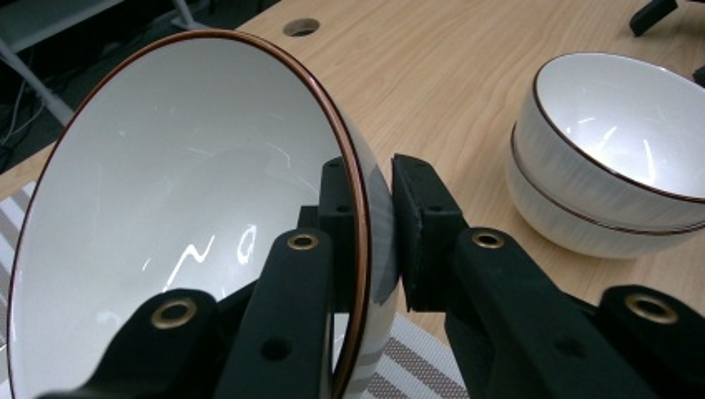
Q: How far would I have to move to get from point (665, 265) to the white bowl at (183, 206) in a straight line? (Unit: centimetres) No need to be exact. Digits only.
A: 29
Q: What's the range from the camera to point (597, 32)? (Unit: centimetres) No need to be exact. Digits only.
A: 40
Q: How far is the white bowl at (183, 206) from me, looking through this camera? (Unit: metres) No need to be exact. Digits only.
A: 0.18
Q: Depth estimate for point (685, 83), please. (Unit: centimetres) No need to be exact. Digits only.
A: 21
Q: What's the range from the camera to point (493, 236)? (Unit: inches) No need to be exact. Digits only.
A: 3
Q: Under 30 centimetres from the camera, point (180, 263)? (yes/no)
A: yes
